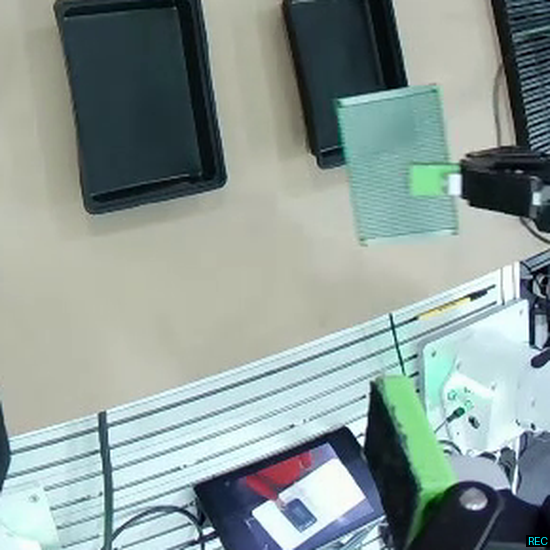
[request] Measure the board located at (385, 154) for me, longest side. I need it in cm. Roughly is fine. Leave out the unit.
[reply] 11
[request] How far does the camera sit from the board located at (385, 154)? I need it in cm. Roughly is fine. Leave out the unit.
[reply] 51
